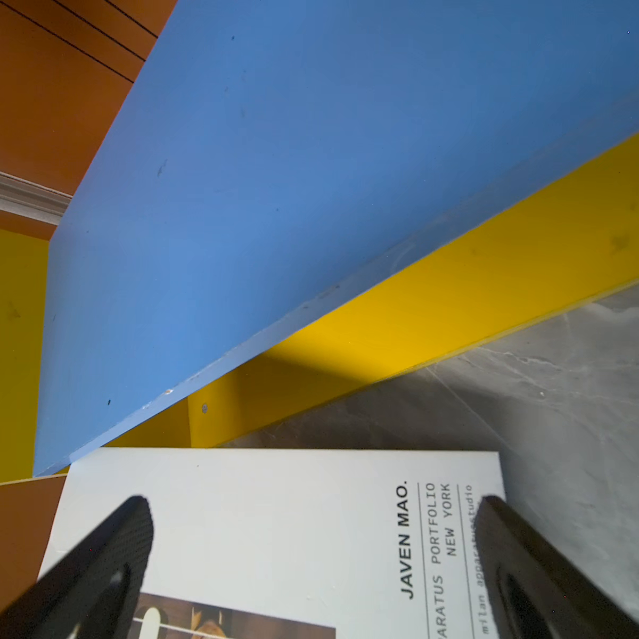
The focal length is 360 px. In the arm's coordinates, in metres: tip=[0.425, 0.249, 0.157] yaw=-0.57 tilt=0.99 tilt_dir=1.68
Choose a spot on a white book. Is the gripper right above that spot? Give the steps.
White book: at (307, 544)
Spot straight below the gripper: (452, 467)
Error right in the image ≈ -0.060 m
Error up in the image ≈ -0.034 m
Image right, in the arm's axes = (cos(yaw), sin(yaw)) = (cos(-0.57), sin(-0.57)) = (0.842, -0.540)
Image up, in the arm's axes = (-sin(yaw), cos(yaw)) = (0.540, 0.842)
Move = error right · image right + error up · image up = -0.060 · (0.842, -0.540) + (-0.034) · (0.540, 0.842) = (-0.069, 0.004) m
Target = tip + move = (0.425, 0.249) + (-0.069, 0.004) = (0.356, 0.253) m
Length of the move = √((-0.069)² + 0.004²) = 0.069 m
Lined up (within 0.02 m)? 0.069 ≥ 0.02, so no
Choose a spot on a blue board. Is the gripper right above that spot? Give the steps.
Blue board: at (321, 134)
Spot straight below the gripper: (452, 467)
Error right in the image ≈ 0.010 m, ignoring height (the point only appears left of the landing spot because of the viewpoint)
Error up in the image ≈ 0.101 m
Image right, in the arm's axes = (cos(yaw), sin(yaw)) = (cos(-0.57), sin(-0.57)) = (0.842, -0.540)
Image up, in the arm's axes = (-sin(yaw), cos(yaw)) = (0.540, 0.842)
Move = error right · image right + error up · image up = 0.010 · (0.842, -0.540) + 0.101 · (0.540, 0.842) = (0.063, 0.080) m
Target = tip + move = (0.425, 0.249) + (0.063, 0.080) = (0.488, 0.329) m
Length of the move = √(0.063² + 0.080²) = 0.102 m
Lined up (within 0.02 m)? 0.102 ≥ 0.02, so no
